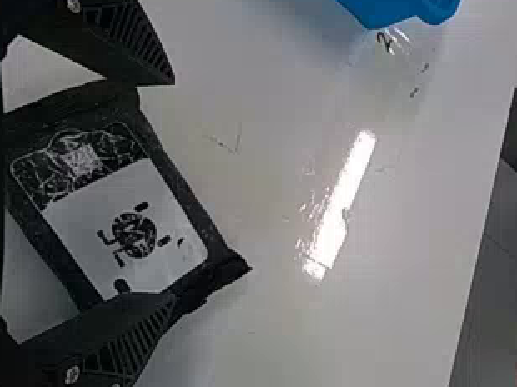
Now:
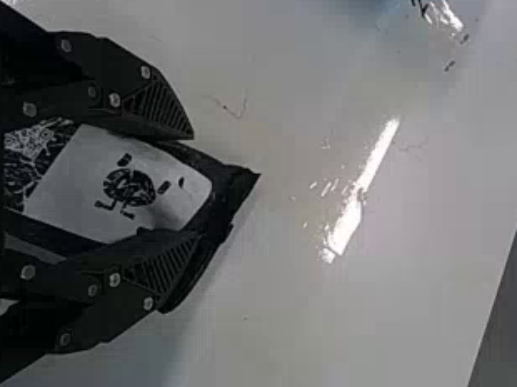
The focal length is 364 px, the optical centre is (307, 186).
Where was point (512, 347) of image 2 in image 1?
[491, 344]
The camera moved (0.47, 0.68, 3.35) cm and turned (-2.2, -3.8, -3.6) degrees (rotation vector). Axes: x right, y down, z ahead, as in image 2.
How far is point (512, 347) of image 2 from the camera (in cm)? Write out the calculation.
Same point in image 1: (491, 344)
Lens distortion: small
With the camera's turn undone = (491, 344) rotated by (2.2, 3.8, 3.6) degrees = (509, 345)
Parallax in x = 509 − 512 = -3 px, too small to triangulate
Depth ≈ 134.8 cm
